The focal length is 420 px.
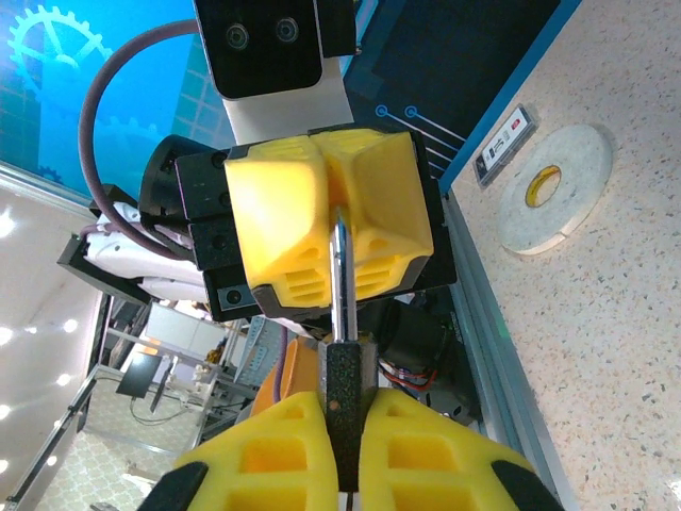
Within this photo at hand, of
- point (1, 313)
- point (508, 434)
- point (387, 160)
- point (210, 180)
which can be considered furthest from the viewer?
point (1, 313)

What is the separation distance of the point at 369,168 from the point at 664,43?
1.202ft

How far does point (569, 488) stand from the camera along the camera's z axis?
0.247 metres

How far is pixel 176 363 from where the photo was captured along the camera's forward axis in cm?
333.1

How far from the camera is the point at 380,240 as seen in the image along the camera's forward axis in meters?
0.095

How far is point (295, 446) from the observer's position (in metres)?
0.071

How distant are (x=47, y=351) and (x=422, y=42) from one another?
4.482 metres

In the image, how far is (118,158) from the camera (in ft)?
2.190

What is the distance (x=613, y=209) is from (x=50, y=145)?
0.773 meters

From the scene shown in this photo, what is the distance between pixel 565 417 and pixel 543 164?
0.228 meters

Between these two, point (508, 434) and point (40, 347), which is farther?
point (40, 347)

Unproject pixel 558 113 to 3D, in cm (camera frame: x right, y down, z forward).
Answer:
(21.7, -14.7, 41.4)

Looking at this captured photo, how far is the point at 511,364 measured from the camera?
33.7 cm

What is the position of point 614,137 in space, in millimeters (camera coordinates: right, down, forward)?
(217, -97, 328)

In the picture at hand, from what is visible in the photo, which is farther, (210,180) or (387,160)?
(210,180)

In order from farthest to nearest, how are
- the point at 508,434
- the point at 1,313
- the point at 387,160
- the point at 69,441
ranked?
the point at 1,313, the point at 69,441, the point at 508,434, the point at 387,160

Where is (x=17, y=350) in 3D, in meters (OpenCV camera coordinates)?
(-2.818, 0.790, 3.579)

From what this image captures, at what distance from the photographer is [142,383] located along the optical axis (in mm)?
3175

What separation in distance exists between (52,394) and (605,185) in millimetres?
5035

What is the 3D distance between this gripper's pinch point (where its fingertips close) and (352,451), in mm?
15

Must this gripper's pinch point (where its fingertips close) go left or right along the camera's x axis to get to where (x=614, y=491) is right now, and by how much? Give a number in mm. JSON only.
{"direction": "right", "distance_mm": 146}

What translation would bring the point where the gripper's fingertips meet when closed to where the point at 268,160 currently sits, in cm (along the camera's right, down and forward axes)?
(-1.9, -5.8, 0.5)

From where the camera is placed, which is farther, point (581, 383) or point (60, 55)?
point (60, 55)

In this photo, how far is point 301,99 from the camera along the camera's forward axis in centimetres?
16.4

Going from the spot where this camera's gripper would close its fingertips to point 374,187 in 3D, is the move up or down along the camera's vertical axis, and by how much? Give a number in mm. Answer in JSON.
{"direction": "up", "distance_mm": 50}

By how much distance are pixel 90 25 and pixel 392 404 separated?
683mm

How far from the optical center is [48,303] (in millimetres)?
3588
